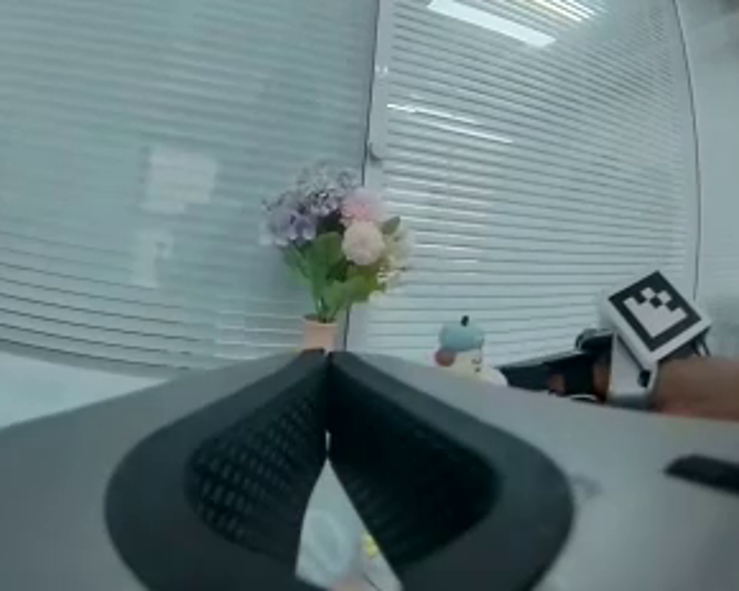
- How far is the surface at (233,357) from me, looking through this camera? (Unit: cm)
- 57.8 cm
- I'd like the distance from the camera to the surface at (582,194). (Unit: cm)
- 79.0 cm
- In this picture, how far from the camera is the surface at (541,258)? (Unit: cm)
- 77.1 cm
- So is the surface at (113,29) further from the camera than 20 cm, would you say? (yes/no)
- Yes
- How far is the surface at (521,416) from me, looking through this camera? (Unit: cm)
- 8.3 cm
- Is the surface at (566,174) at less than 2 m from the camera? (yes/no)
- Yes
